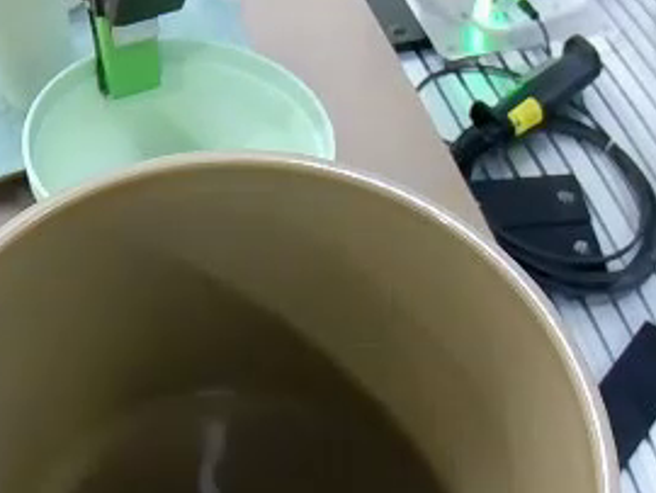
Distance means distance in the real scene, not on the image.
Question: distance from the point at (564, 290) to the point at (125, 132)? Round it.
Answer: 22 inches

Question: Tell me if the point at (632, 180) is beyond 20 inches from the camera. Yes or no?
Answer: yes

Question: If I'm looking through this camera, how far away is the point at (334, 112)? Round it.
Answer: 29 inches

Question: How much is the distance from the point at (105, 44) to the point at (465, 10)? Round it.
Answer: 30 inches

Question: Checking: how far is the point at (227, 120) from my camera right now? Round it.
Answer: 14 inches

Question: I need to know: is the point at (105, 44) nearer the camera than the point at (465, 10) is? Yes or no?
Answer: yes

